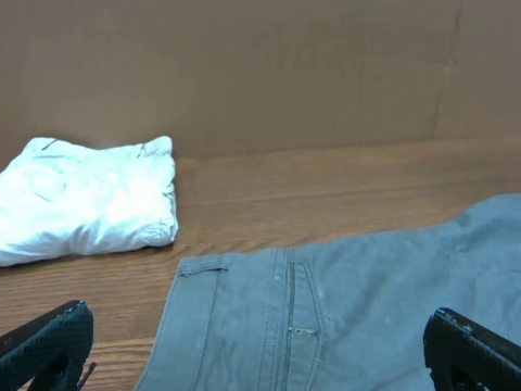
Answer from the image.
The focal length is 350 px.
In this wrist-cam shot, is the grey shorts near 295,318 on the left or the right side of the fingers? right
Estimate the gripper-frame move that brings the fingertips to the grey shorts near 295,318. 30 mm to the right, then 158 mm down, then 158 mm forward
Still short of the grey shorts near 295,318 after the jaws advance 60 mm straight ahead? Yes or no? yes
